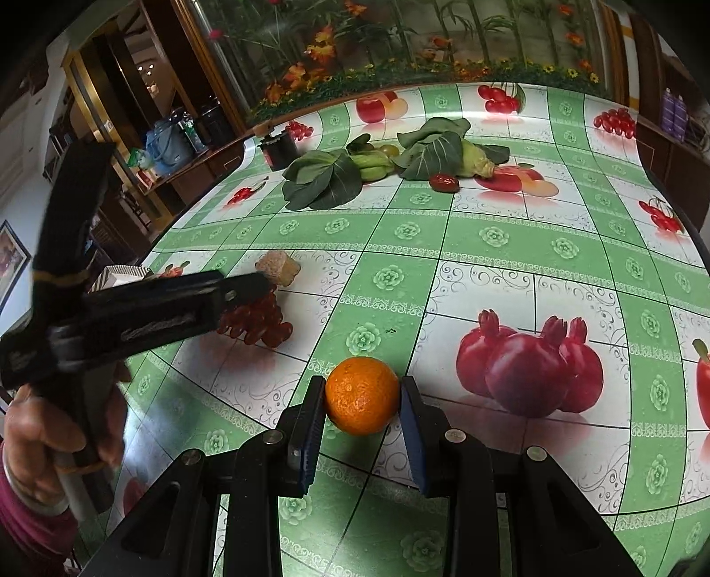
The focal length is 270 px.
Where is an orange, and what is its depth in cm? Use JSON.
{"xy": [360, 387], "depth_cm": 10.3}
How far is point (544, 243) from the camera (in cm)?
16.5
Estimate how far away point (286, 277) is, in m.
0.207
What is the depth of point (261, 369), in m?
0.170
